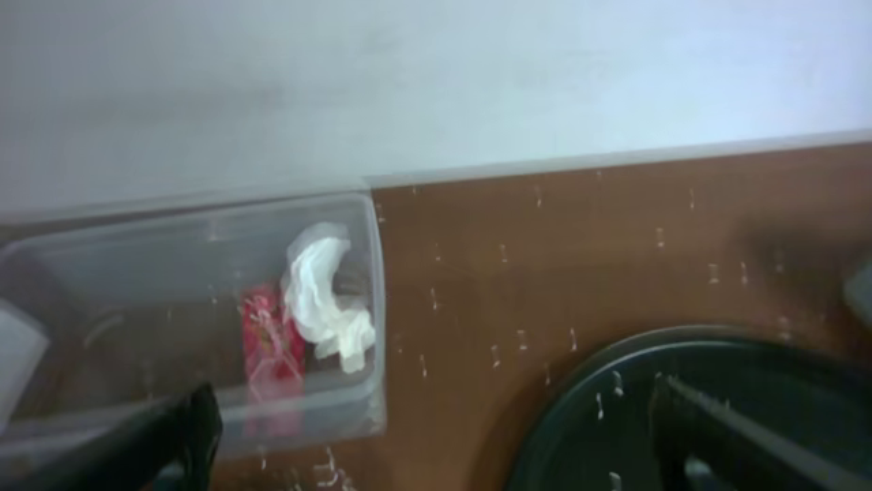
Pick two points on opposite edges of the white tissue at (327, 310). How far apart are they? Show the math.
Real size ≈ 12.5 cm
Edge pixels: (305, 230), (344, 369)
Apparent size = sqrt((344 - 305)^2 + (369 - 230)^2) = 144 px
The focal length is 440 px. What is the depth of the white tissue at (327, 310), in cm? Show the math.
Depth = focal length * real size / apparent size = 440 * 12.5 / 144 = 38.2 cm
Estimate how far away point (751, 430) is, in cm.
6.9
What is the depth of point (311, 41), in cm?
42.1
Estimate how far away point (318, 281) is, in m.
0.382
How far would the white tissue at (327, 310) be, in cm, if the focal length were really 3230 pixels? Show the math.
Depth = focal length * real size / apparent size = 3230 * 12.5 / 144 = 280.4 cm
